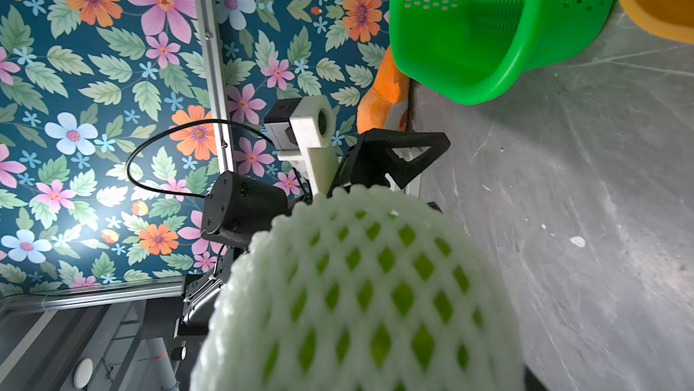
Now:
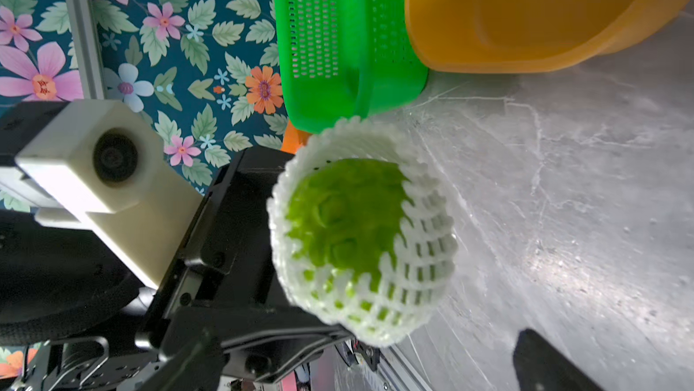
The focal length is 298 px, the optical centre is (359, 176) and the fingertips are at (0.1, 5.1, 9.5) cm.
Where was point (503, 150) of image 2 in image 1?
out of view
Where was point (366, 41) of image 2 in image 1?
out of view
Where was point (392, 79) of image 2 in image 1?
[562, 34]
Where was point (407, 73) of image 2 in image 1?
[581, 25]
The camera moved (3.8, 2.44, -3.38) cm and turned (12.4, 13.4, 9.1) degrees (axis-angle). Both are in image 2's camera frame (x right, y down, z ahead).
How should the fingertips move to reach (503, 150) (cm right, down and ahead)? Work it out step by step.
Same point in image 1: out of view, so can't triangulate
Depth ~ 24.4 cm
Right of the camera = (x - centre x) * depth / focal length = (503 - 359) * 24.4 / 298 = 11.8 cm
Down from the camera = (y - centre y) * depth / focal length = (150 - 176) * 24.4 / 298 = -2.1 cm
From the fingertips = (right, down, depth) - fingertips = (11.8, -2.1, 24.4) - (0.1, 5.1, 9.5) = (11.7, -7.2, 14.9) cm
If I closed now, would that point be between the fingertips? no
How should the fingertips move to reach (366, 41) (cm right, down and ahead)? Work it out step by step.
Same point in image 1: out of view, so can't triangulate
Depth ~ 22.6 cm
Right of the camera ~ 0.5 cm
Down from the camera ~ -9.6 cm
From the fingertips = (right, down, depth) - fingertips = (0.5, -9.6, 22.6) - (0.1, 5.1, 9.5) = (0.4, -14.7, 13.1) cm
If I closed now, would that point be between the fingertips? no
